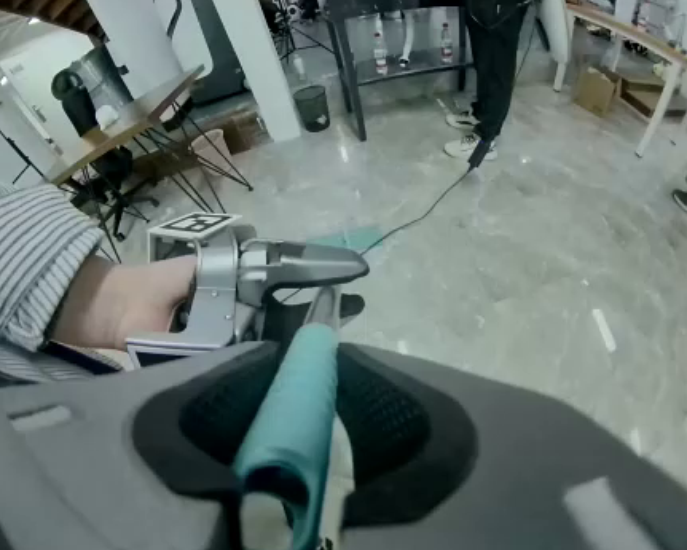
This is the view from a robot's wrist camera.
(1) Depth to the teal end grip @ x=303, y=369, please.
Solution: Roughly 10.5 centimeters.
